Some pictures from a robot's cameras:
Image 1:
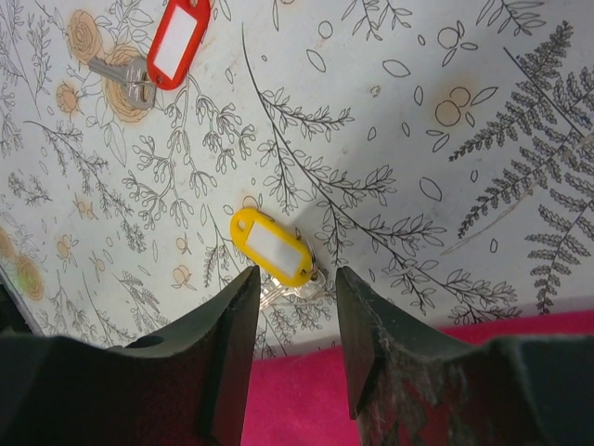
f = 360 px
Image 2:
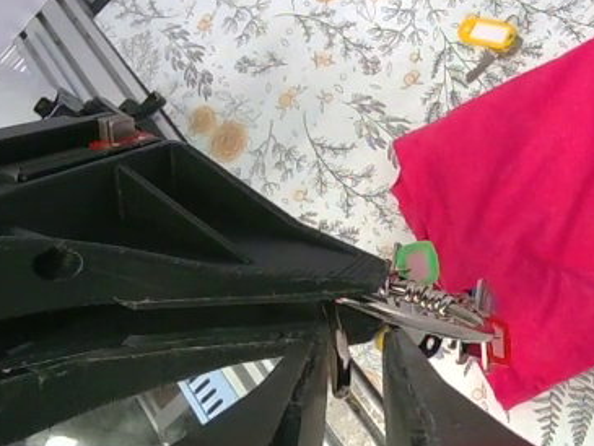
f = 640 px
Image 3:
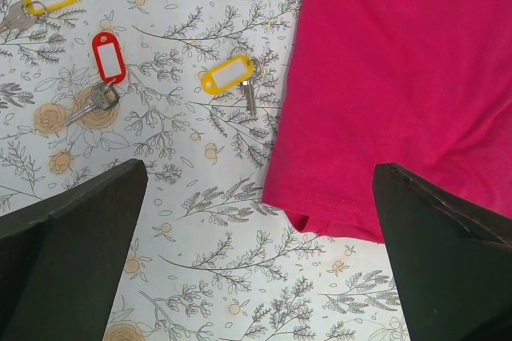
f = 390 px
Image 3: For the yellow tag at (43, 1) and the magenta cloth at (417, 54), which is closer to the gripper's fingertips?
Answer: The magenta cloth
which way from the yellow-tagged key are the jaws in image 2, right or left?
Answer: Left
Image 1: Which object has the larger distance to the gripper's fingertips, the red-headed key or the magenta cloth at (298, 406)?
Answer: The red-headed key
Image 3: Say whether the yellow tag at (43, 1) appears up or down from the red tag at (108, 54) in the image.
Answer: Up
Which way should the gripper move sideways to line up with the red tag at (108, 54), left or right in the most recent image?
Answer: Left
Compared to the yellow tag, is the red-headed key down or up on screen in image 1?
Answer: Up
